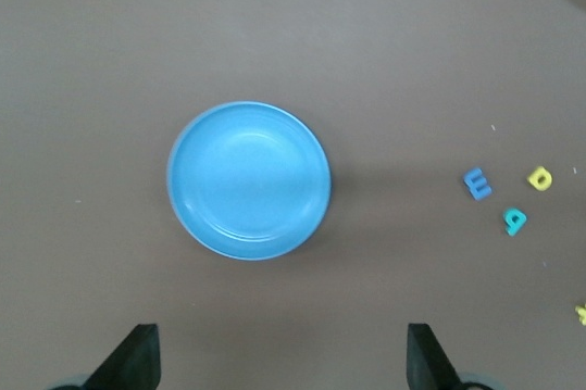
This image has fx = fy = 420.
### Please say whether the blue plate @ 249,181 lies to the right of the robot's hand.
no

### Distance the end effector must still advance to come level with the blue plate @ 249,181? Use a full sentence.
The axial distance from the jaws to the blue plate @ 249,181 is 37.4 cm.

